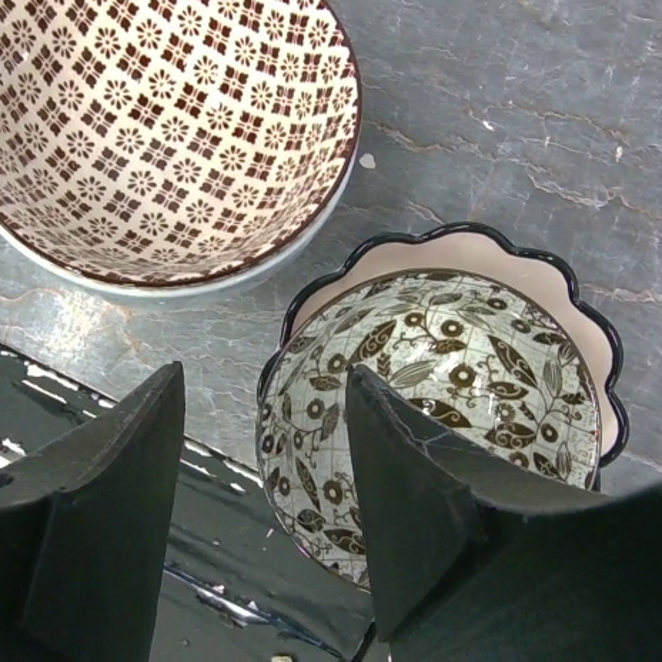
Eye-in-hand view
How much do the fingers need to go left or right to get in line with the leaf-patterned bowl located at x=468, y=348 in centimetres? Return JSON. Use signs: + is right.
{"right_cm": 8.2}
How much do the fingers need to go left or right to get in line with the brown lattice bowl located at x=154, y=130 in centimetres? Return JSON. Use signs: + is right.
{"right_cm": -4.0}
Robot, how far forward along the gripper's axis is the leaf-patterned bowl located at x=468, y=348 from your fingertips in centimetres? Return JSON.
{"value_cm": 5.1}
